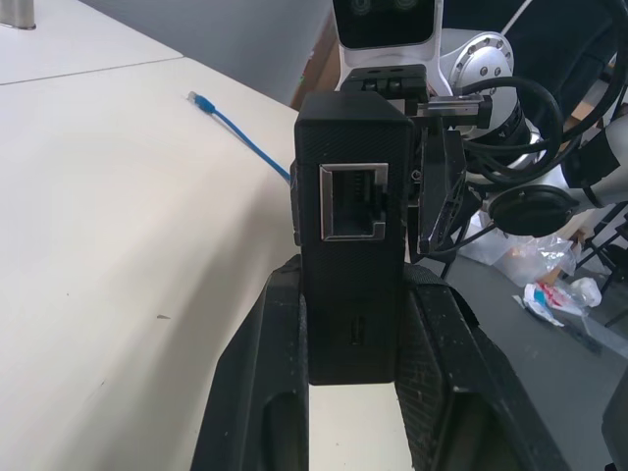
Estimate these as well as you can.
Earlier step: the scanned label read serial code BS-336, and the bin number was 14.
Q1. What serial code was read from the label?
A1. BS-336

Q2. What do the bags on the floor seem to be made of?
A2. Clear plastic

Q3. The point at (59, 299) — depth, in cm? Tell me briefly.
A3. The point at (59, 299) sits about 19.3 cm away.

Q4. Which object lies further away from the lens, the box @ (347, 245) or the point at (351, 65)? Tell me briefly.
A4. The more distant is the point at (351, 65).

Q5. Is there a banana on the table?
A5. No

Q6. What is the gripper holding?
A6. A black box-shaped device with a metal-framed port

